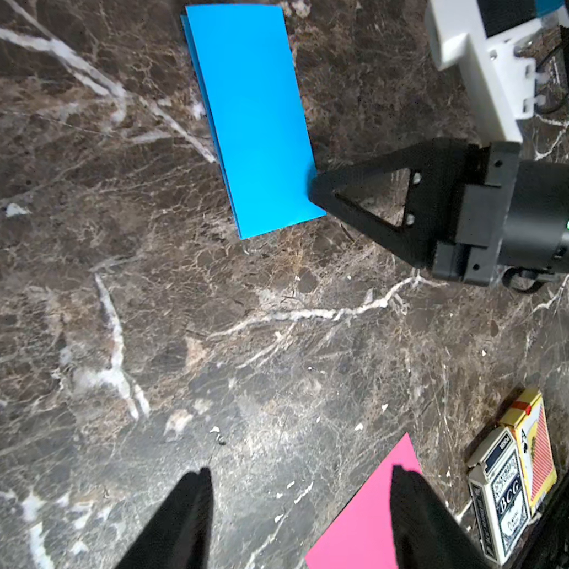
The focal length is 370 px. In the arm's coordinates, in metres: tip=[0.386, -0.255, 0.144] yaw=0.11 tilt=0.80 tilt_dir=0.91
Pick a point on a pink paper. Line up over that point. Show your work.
Pink paper: pixel (351, 558)
Going straight down, the gripper lands at: (167, 395)
Gap right in the image ≈ 0.134 m
Gap up in the image ≈ -0.127 m
Image right, in the arm's axes = (cos(yaw), sin(yaw)) = (cos(0.11), sin(0.11)) = (0.994, 0.110)
Image up, in the arm's axes = (-sin(yaw), cos(yaw)) = (-0.110, 0.994)
Move = gap right * image right + gap up * image up = 0.134 * (0.994, 0.110) + (-0.127) * (-0.110, 0.994) = (0.147, -0.111) m
New position = tip + move = (0.386, -0.255) + (0.147, -0.111) = (0.533, -0.366) m
Length of the move = sqrt(0.147^2 + (-0.111)^2) = 0.184 m
Lined up before moving (within 0.02 m)? 0.184 >= 0.02, so no
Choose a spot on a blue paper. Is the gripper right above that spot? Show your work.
Blue paper: pixel (237, 35)
Going straight down, the gripper lands at: (167, 395)
Gap right in the image ≈ 0.029 m
Gap up in the image ≈ 0.185 m
Image right, in the arm's axes = (cos(yaw), sin(yaw)) = (cos(0.11), sin(0.11)) = (0.994, 0.110)
Image up, in the arm's axes = (-sin(yaw), cos(yaw)) = (-0.110, 0.994)
Move = gap right * image right + gap up * image up = 0.029 * (0.994, 0.110) + 0.185 * (-0.110, 0.994) = (0.008, 0.187) m
New position = tip + move = (0.386, -0.255) + (0.008, 0.187) = (0.394, -0.068) m
Length of the move = sqrt(0.008^2 + 0.187^2) = 0.187 m
Lined up (within 0.02 m)? 0.187 >= 0.02, so no
